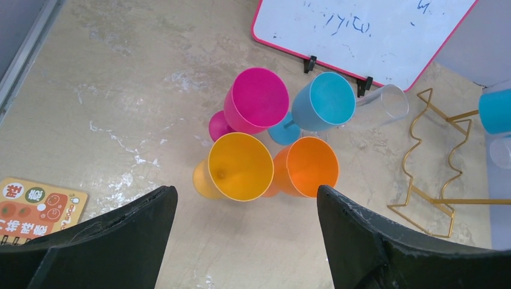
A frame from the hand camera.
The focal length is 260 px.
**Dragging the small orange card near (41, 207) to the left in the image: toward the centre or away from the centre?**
away from the centre

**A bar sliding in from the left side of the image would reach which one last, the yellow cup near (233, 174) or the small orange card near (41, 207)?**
the yellow cup

